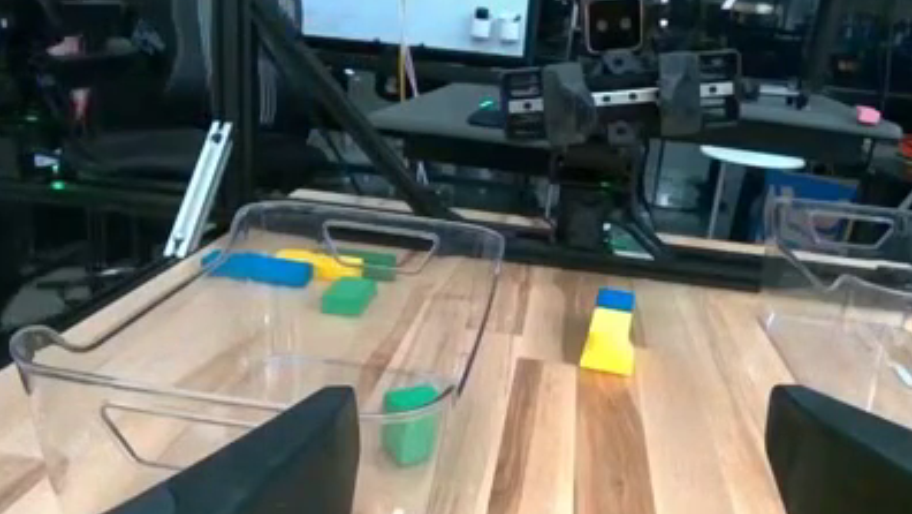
Operator: If a pointer landed on the yellow block near (609,356) when it was meant for the green block near (408,436), which direction would correct it, right or left?
Robot: Left
Operator: If the image were flipped left-to-right, on which side of the green block near (408,436) would the yellow block near (609,356) be, left or right?
Robot: Left
